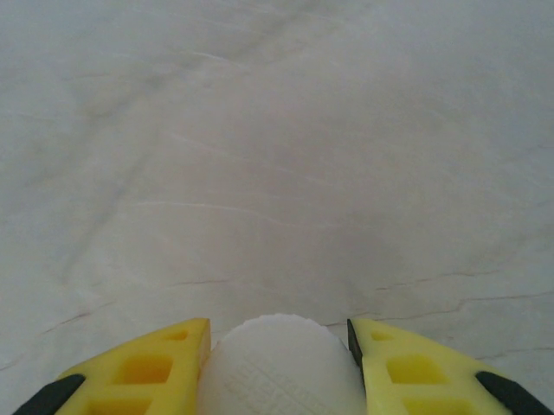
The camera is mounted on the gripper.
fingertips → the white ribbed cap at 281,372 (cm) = 2.5
